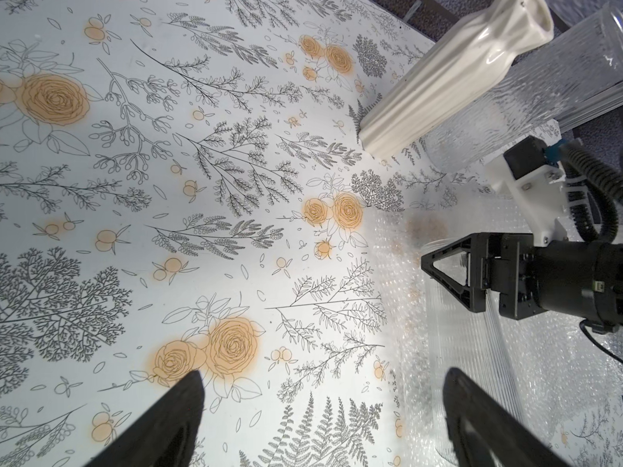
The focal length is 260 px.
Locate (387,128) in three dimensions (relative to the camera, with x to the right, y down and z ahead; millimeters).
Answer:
(84, -108, 286)

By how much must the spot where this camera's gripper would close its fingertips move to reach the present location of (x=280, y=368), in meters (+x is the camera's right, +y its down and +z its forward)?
(-0.030, 0.060, 0.135)

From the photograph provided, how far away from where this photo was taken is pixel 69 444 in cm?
16.7

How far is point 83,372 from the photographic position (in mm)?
176

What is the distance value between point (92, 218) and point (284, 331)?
0.552ft

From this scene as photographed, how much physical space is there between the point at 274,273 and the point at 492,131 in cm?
30.2

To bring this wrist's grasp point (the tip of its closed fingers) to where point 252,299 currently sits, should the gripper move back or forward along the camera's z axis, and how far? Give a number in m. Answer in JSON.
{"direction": "forward", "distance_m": 0.136}

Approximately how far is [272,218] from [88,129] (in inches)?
6.06

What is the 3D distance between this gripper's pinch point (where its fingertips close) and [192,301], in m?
0.15

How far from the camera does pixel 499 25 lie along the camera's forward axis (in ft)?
0.60

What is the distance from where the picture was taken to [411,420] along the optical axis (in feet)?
0.91

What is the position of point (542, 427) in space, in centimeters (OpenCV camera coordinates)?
(33.7, 26.4, 37.0)

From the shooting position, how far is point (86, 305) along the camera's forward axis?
184 mm

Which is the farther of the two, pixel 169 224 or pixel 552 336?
pixel 552 336

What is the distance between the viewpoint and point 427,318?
12.42 inches

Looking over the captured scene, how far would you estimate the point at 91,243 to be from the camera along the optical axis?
0.628 feet

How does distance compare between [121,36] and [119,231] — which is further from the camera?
[121,36]

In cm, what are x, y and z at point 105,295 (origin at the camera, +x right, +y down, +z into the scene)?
(-14.4, 4.1, 18.9)

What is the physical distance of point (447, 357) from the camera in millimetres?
314

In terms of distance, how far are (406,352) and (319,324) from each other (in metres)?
0.11

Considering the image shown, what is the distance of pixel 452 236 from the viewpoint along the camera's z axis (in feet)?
1.20

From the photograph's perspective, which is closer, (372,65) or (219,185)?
(219,185)

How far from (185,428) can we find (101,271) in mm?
156

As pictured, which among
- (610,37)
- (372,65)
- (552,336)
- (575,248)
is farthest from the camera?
(552,336)

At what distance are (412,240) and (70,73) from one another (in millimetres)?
360

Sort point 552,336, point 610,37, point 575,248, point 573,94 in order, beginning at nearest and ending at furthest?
point 575,248 → point 610,37 → point 573,94 → point 552,336

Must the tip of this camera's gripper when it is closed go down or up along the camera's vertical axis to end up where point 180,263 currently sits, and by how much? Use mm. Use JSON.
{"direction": "up", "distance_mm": 28}
